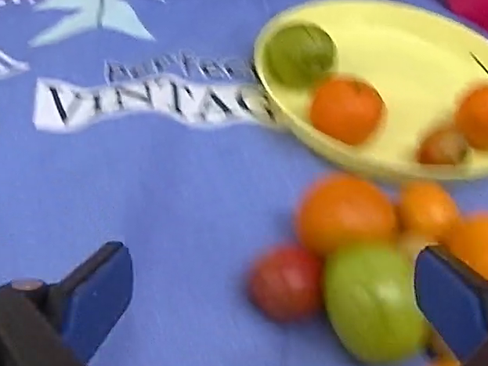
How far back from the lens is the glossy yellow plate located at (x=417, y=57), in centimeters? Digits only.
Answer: 40.9
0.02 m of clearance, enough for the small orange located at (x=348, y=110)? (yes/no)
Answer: No.
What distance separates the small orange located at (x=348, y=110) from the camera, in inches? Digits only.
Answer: 12.1
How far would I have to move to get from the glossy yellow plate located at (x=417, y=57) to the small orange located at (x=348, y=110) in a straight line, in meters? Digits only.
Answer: 0.126
